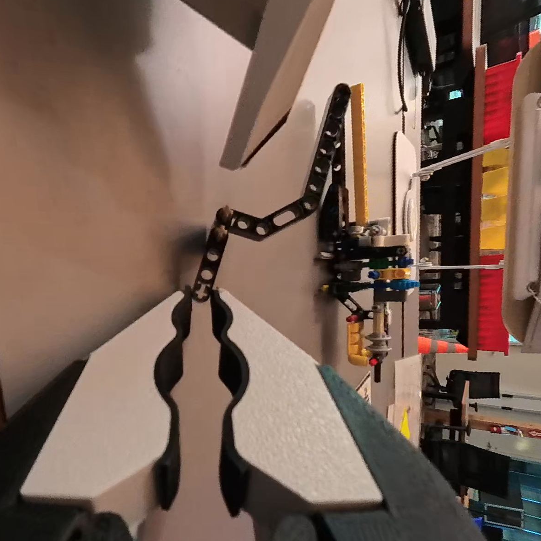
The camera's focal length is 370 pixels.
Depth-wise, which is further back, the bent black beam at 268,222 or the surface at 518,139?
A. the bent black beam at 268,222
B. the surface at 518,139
B. the surface at 518,139
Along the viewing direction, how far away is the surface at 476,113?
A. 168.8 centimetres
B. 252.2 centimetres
A. 168.8 centimetres
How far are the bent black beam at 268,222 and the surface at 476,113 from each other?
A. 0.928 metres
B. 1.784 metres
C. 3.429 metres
B. 1.784 metres
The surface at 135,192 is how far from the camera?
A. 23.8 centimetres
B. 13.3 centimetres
B. 13.3 centimetres
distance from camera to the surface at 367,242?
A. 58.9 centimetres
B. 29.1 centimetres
B. 29.1 centimetres
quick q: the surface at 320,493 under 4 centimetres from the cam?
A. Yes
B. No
B. No
